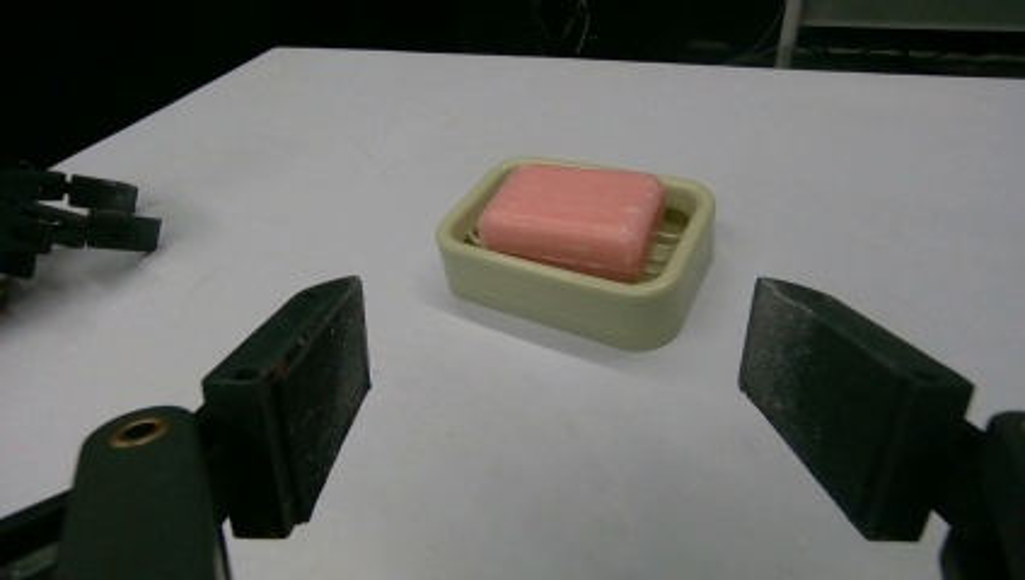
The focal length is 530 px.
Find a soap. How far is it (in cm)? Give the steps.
Position in the image: (574, 218)
Opposite edges: (493, 194), (653, 232)
Span in pixels = sqrt((653 - 493)^2 + (232 - 194)^2) = 164 px
Physical span: about 7.6 cm
Depth = focal length * physical span / span in pixels = 530 * 7.6 / 164 = 24.6 cm
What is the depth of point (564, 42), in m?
1.582
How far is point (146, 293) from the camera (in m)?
0.324
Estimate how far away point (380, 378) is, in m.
0.242
